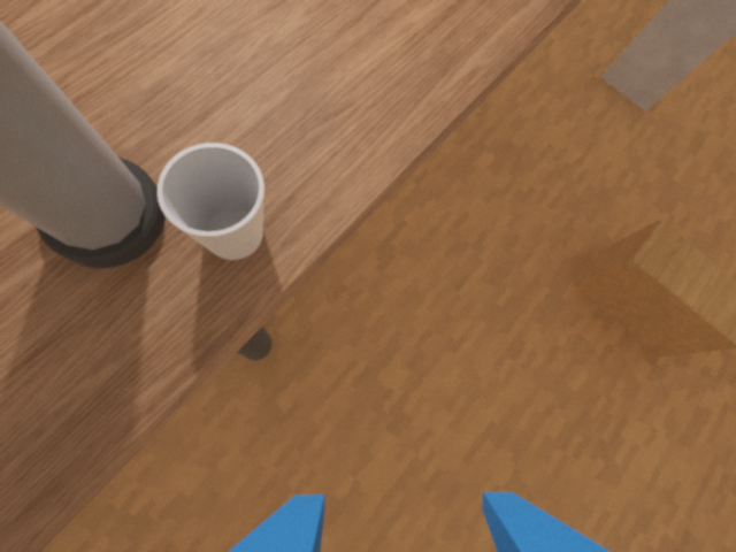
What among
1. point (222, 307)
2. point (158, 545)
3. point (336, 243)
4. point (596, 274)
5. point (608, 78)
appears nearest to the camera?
point (222, 307)

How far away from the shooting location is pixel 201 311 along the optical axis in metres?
0.334

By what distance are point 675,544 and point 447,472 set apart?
26.56 inches

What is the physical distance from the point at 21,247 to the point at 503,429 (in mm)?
1197

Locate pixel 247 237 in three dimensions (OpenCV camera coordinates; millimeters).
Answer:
(-86, -28, 305)

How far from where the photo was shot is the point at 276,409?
1.161 m

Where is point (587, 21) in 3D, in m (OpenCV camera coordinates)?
(0.871, -1.012, 1.689)

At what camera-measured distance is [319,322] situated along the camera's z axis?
1240 mm

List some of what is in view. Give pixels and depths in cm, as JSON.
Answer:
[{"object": "cup", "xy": [215, 198], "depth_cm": 33.7}]

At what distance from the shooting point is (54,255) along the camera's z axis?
1.091 feet

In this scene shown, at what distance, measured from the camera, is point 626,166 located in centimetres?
152.0

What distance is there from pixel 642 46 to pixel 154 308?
1.756 meters

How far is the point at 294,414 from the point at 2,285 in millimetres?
923

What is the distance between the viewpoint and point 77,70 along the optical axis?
37.8 centimetres

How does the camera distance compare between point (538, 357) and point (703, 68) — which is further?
point (703, 68)

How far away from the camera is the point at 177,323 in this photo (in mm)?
330

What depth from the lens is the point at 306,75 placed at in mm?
405
